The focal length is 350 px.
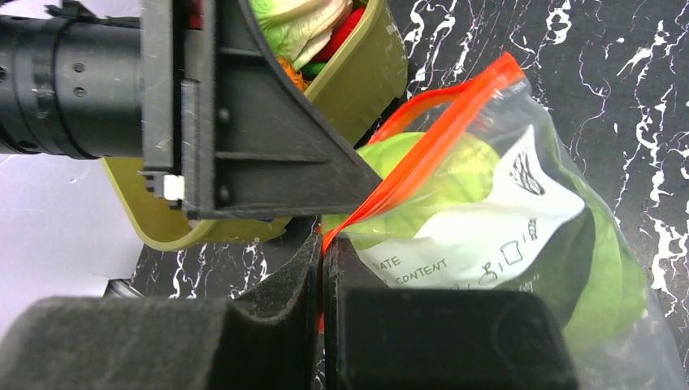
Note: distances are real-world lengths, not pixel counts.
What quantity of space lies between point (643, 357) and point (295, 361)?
1.171ft

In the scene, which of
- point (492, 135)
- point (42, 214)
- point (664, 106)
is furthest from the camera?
point (42, 214)

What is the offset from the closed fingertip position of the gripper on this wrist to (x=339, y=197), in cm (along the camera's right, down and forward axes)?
(0.6, -1.7, 0.5)

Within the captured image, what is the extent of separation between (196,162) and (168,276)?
0.55m

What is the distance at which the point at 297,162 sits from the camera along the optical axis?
147 mm

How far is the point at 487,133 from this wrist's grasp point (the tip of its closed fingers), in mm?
87

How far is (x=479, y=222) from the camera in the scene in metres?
0.15

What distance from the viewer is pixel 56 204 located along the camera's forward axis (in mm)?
542

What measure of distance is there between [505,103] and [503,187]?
4.0cm

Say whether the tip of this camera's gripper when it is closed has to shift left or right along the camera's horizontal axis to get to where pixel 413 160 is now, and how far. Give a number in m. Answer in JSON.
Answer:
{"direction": "right", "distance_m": 0.036}

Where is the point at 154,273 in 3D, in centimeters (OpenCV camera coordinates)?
(-33.3, 13.1, 61.3)

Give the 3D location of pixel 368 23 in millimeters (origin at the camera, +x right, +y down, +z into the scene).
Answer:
(20, -152, 304)

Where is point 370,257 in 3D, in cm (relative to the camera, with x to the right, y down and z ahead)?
(1.0, 2.3, 14.1)

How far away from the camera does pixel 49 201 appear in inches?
20.98

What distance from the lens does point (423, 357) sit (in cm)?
3.0

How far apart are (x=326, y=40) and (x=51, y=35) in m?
0.35

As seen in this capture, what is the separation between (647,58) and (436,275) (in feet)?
1.23

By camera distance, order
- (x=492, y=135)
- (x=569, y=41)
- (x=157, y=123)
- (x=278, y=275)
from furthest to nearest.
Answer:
1. (x=569, y=41)
2. (x=492, y=135)
3. (x=157, y=123)
4. (x=278, y=275)

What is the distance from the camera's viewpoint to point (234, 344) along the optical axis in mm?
45

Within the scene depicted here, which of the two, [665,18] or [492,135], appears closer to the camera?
[492,135]

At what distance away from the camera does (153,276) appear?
2.005 feet

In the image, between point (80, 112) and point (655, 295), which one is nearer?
point (80, 112)

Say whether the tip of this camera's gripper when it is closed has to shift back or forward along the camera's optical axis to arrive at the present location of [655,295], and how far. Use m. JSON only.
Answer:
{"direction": "forward", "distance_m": 0.162}

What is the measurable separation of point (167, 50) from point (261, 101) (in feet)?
0.12

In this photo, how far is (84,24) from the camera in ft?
0.47

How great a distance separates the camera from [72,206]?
0.56 meters

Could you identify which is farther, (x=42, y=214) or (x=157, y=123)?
(x=42, y=214)
